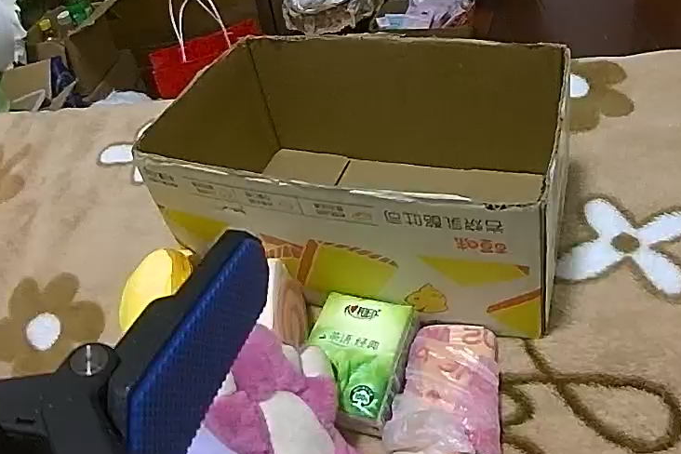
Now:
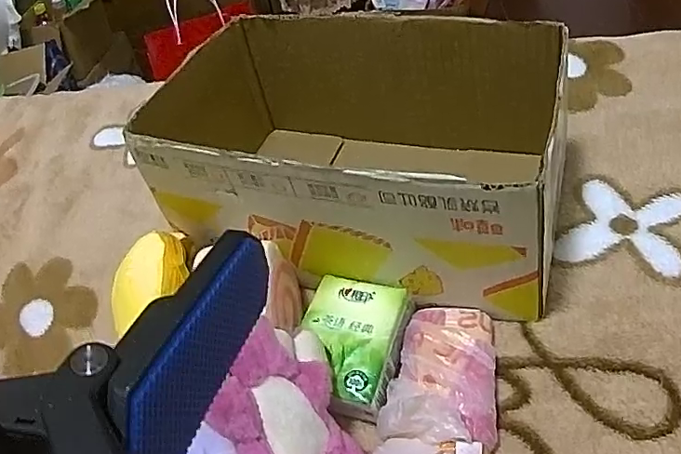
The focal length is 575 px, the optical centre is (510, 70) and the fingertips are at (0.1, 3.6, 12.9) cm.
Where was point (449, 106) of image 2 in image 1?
[453, 127]
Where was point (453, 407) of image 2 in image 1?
[457, 421]
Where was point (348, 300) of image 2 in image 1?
[354, 316]
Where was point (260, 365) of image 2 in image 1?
[267, 379]
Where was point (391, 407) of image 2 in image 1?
[396, 421]
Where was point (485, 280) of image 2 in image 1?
[488, 297]
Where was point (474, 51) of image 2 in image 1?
[477, 72]
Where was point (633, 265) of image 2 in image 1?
[634, 282]
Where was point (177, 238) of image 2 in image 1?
[184, 255]
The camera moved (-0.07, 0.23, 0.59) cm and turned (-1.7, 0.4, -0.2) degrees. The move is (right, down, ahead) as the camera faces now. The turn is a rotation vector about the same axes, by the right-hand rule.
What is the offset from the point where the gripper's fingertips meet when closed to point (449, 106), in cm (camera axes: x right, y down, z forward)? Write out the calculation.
In image 1: (453, 127)
Lens distortion: small
With the camera's turn undone = (453, 127) rotated by (1.7, -0.4, 0.2) degrees = (449, 110)
Disparity in y = 110 - 106 = 4 px, too small to triangulate
Depth ~ 39.5 cm
Right of the camera = (x - centre x) * depth / focal length = (449 - 510) * 39.5 / 575 = -4.2 cm
Down from the camera = (y - centre y) * depth / focal length = (106 - 70) * 39.5 / 575 = 2.5 cm
From the fingertips = (right, down, depth) - fingertips = (-4.2, 2.5, 39.5) - (0.1, 3.6, 12.9) = (-4.3, -1.1, 26.6) cm
Between the fingers? no
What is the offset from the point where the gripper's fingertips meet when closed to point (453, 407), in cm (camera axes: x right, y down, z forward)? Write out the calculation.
In image 1: (457, 421)
Lens distortion: too large to triangulate
Depth ~ 22.8 cm
Right of the camera ~ -2.6 cm
Down from the camera ~ 15.3 cm
From the fingertips = (right, down, depth) - fingertips = (-2.6, 15.3, 22.8) - (0.1, 3.6, 12.9) = (-2.7, 11.7, 9.9) cm
Between the fingers? no
